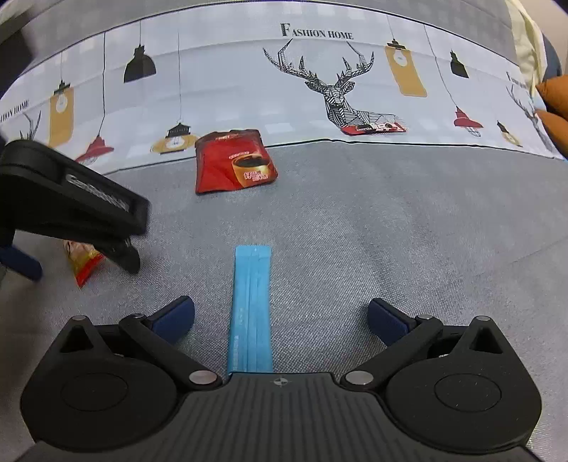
Question: Can you tell how far point 123,316 is from the camera, in cm? Format: JSON
Answer: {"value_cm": 14}

Question: Depth of point 55,262 from the viewer, in cm? Format: JSON
Answer: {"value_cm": 17}

Question: Guess how far point 81,143 is from the lens. I need it in cm. Format: JSON
Answer: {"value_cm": 31}

Question: Compare the depth of point 225,75 and point 451,206; which is closer to the camera? Format: JSON
Answer: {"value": "point 451,206"}

Question: Can you tell how far point 340,303 is from the camera, in cm? Format: JSON
Answer: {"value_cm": 15}

Question: Camera distance of point 228,200, in cm? Format: JSON
Answer: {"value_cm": 22}

Question: Give me the direct distance from point 81,143 to point 340,303. I need it in cm. Format: JSON
Answer: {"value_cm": 43}

